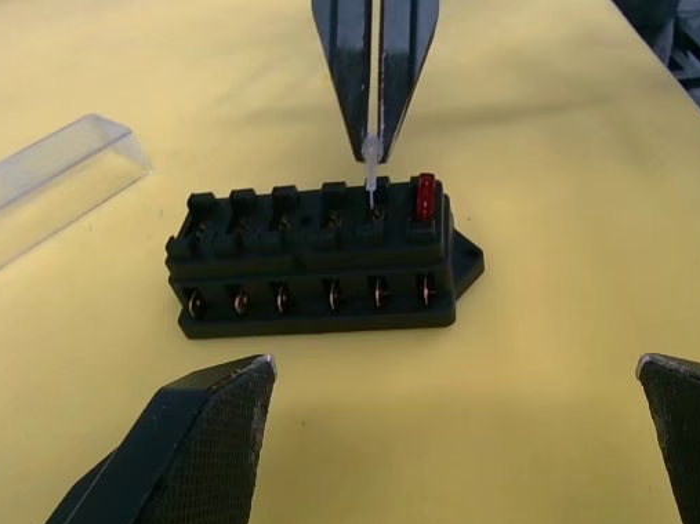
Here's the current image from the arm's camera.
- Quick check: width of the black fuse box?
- Close to 4.5 cm.
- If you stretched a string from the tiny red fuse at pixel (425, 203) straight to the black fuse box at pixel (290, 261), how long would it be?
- 4.3 cm
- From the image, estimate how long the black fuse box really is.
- I'd guess 9.8 cm.
